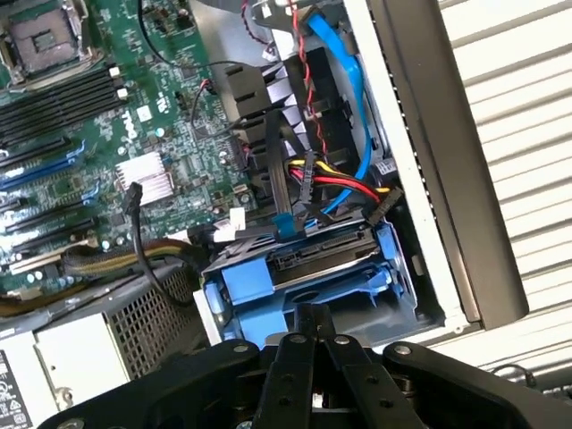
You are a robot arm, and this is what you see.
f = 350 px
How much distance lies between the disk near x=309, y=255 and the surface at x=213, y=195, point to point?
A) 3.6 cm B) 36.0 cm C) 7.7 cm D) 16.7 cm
D)
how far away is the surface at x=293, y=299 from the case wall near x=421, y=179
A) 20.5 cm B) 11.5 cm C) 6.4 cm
B)
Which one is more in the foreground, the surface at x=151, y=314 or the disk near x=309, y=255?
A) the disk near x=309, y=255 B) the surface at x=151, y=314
A)
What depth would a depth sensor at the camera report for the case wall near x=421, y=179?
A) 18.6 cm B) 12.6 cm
A)
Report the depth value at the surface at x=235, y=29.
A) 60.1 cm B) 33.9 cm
B)
